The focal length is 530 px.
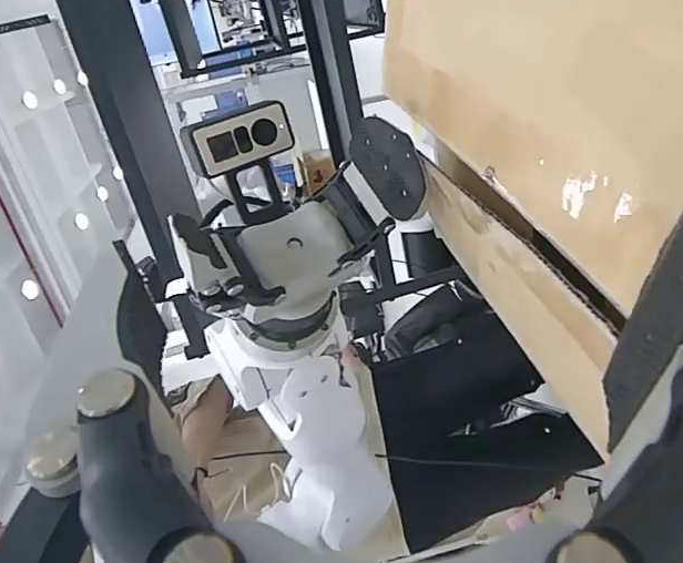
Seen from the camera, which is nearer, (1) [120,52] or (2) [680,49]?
(2) [680,49]

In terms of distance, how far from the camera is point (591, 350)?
0.16m

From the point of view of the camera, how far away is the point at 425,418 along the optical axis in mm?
1014

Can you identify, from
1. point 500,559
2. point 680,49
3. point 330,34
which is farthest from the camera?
point 330,34

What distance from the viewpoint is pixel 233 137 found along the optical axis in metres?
0.34

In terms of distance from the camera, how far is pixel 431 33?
225 millimetres

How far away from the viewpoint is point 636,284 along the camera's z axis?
0.12m

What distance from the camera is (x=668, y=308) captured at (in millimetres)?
80

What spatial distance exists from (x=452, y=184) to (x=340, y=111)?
0.64m

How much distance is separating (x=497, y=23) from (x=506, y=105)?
0.03 m

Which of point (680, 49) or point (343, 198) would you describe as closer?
point (680, 49)

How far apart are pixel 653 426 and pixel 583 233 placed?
7.9 cm

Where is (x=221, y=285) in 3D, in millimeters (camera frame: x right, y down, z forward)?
(-58, 3, 276)

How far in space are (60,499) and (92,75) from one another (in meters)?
0.74

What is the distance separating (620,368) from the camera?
85mm

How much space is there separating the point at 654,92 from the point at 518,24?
0.07 meters

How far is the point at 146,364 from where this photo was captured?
10.0 cm

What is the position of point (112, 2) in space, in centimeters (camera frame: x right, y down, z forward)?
(-35.2, -41.3, 80.3)

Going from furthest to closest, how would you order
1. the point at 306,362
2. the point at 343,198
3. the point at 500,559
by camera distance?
the point at 306,362 → the point at 343,198 → the point at 500,559

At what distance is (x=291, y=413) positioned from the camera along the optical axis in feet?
1.49

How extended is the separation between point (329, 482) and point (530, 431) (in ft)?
2.19

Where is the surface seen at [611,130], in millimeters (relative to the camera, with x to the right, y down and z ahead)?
(65, -35, 120)

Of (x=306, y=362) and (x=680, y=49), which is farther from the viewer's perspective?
(x=306, y=362)
